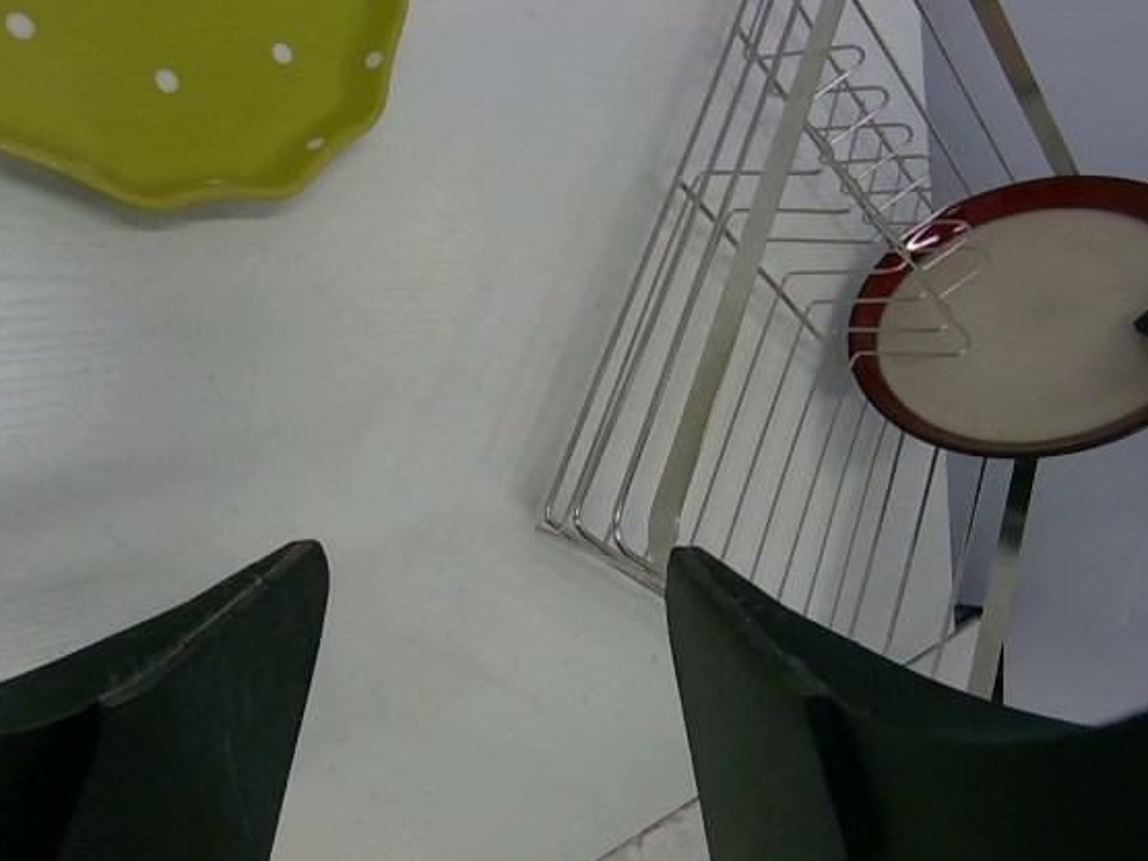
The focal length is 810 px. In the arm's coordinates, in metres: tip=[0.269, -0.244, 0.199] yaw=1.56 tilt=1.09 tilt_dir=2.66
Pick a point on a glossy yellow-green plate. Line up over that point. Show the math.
Glossy yellow-green plate: at (174, 83)
Going straight down, the gripper lands at: (177, 525)
Error right in the picture ≈ -0.009 m
Error up in the picture ≈ 0.153 m
Picture right, in the arm's axes = (cos(yaw), sin(yaw)) = (cos(1.56), sin(1.56)) = (0.011, 1.000)
Picture up, in the arm's axes = (-sin(yaw), cos(yaw)) = (-1.000, 0.011)
Move = error right × picture right + error up × picture up = -0.009 × (0.011, 1.000) + 0.153 × (-1.000, 0.011) = (-0.153, -0.007) m
Goal = tip + move = (0.269, -0.244) + (-0.153, -0.007) = (0.116, -0.251) m
Distance to move = √((-0.153)² + (-0.007)²) = 0.153 m
Already lined up (within 0.02 m)? 0.153 ≥ 0.02, so no
